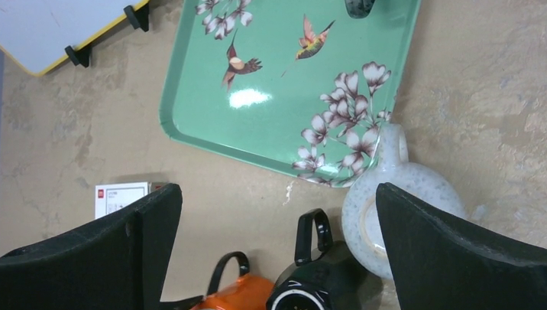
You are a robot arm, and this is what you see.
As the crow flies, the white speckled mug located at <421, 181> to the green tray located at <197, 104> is 30.8 cm.
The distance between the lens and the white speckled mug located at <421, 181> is 24.2 cm.
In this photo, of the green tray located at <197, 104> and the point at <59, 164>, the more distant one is the point at <59, 164>.
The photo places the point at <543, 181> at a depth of 26.8 cm.
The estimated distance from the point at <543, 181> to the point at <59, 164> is 68.7 cm.
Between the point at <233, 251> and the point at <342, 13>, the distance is 30.0 cm.
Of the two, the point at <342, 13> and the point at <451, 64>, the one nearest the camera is the point at <451, 64>.
